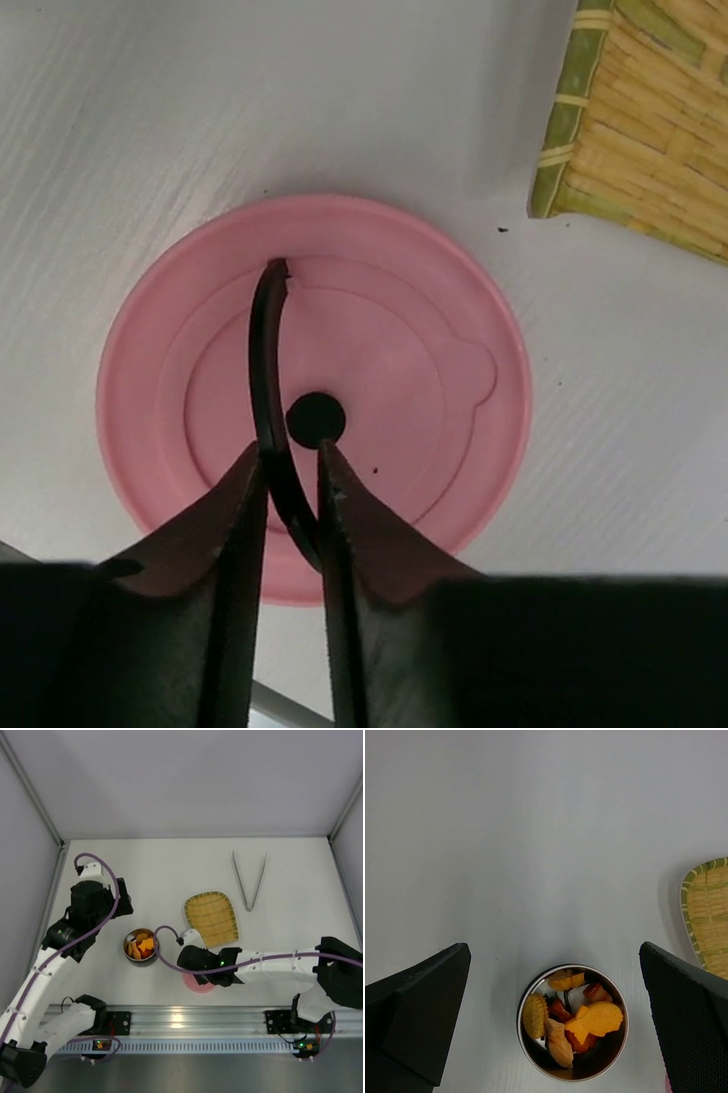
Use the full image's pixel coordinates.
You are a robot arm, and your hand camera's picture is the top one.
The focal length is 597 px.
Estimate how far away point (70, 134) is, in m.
0.161
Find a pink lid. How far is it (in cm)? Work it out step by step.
Pixel: (427, 327)
Opposite edges: (103, 353), (530, 382)
Size in the image = sqrt((530 - 103)**2 + (382 - 353)**2) = 428 px
Actual size ~ 11.7 cm
Depth = focal length * actual size / size in the image = 597 * 11.7 / 428 = 16.3 cm
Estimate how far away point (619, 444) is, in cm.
19.1
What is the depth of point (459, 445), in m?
0.171
